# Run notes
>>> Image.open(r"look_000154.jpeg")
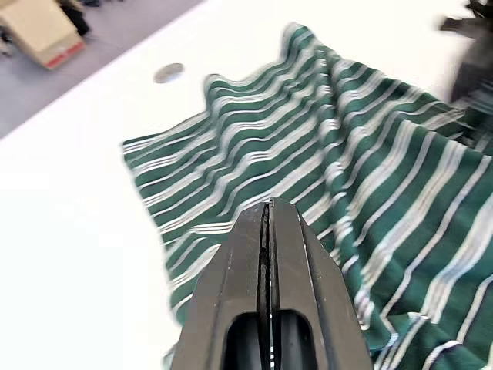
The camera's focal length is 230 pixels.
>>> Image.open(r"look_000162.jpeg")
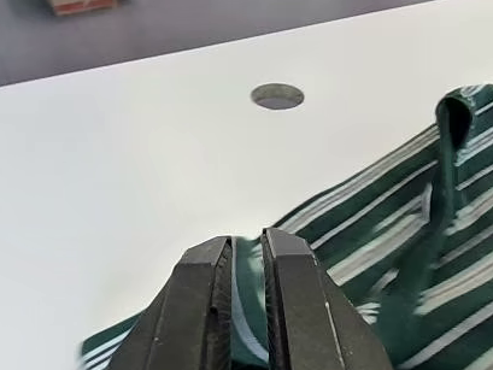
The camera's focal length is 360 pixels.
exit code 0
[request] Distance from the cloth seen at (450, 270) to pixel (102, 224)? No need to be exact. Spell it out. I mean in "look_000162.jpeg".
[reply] twenty-two centimetres
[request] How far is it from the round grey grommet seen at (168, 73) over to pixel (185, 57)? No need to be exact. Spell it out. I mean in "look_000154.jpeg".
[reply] four centimetres
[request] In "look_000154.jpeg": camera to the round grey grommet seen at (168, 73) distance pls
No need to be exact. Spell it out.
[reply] forty-one centimetres
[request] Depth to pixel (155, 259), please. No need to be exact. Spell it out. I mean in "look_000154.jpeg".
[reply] twenty-three centimetres
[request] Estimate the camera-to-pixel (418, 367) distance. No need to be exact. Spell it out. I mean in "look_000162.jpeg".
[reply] seventeen centimetres
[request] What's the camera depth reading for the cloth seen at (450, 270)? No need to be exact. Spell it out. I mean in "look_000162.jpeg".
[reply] twenty centimetres
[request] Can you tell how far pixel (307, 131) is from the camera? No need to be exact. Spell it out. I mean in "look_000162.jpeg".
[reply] thirty-four centimetres
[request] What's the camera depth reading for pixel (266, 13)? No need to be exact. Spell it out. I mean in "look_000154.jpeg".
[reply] forty-three centimetres
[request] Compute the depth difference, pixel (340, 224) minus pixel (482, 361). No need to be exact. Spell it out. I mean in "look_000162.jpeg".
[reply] seven centimetres
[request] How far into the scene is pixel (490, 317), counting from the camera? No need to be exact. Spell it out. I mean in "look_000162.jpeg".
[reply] eighteen centimetres
